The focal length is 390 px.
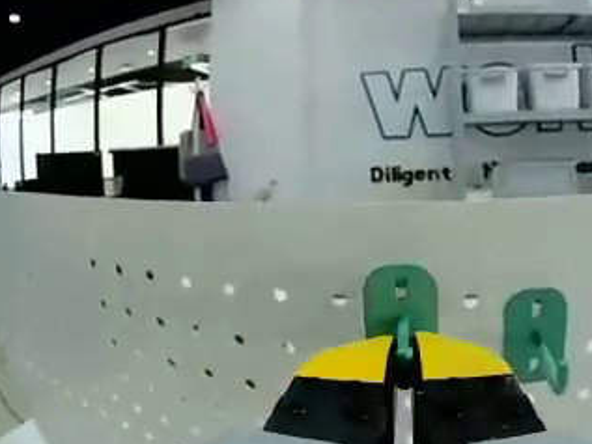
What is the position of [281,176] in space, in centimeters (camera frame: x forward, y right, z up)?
(253.1, -9.7, 28.8)

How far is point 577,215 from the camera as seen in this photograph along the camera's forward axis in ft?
0.379

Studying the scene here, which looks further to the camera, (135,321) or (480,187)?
(480,187)

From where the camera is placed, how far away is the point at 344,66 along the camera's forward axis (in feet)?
8.134

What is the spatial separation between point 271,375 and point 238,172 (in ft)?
8.248

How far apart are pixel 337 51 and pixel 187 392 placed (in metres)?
2.607

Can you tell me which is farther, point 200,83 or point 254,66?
point 200,83

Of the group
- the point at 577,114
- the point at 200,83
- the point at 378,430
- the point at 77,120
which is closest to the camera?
the point at 378,430

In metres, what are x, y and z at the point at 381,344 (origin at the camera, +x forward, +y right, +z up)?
(0.107, 0.022, -0.035)

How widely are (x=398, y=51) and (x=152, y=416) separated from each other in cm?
254.9

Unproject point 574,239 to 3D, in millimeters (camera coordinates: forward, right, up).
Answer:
(118, 99, -10)

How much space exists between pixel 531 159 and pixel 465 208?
2421mm

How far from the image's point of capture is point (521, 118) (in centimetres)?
168.5

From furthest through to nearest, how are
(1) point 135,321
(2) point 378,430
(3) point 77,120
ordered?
(3) point 77,120 > (1) point 135,321 > (2) point 378,430

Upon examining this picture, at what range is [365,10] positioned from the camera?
235.9 cm

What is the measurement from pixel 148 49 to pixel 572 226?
4280 mm

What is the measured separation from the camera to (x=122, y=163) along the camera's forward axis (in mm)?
3806

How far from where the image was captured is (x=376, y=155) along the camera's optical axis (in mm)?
2513

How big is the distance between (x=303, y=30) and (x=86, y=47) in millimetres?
3254

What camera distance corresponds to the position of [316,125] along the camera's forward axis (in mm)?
2613

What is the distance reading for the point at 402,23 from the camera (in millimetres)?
2285

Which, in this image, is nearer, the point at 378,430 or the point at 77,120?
the point at 378,430

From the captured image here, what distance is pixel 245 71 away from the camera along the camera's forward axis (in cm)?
249.8
